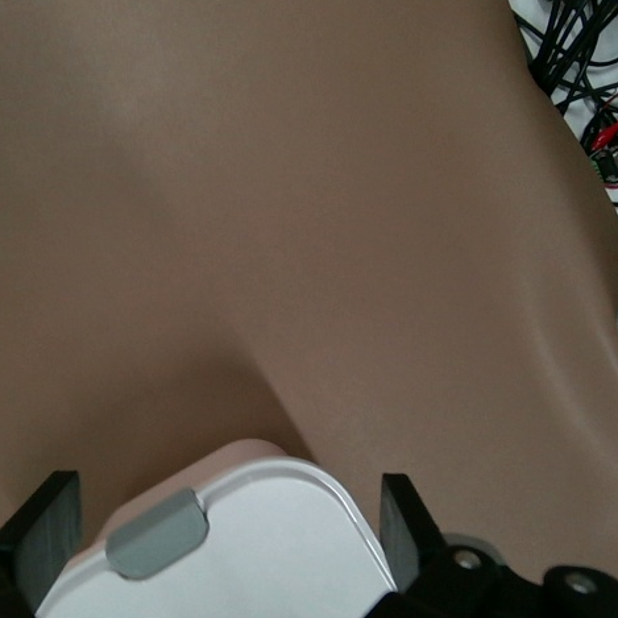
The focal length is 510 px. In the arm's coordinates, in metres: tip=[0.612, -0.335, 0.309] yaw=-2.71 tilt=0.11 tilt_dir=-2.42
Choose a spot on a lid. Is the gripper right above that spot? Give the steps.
Lid: at (268, 542)
Going straight down, the gripper lands at: (217, 355)
Gap right in the picture: about 0.030 m
Gap up in the picture: about -0.101 m
Picture right, in the arm's axes = (cos(yaw), sin(yaw)) = (cos(-2.71), sin(-2.71)) = (-0.908, -0.418)
Picture up, in the arm's axes = (-sin(yaw), cos(yaw)) = (0.418, -0.908)
Move = gap right * picture right + gap up * picture up = 0.030 * (-0.908, -0.418) + (-0.101) * (0.418, -0.908) = (-0.069, 0.079) m
Goal = tip + move = (0.612, -0.335) + (-0.069, 0.079) = (0.543, -0.256) m
Distance to move = sqrt((-0.069)^2 + 0.079^2) = 0.105 m
Lined up (within 0.02 m)? 0.105 >= 0.02, so no
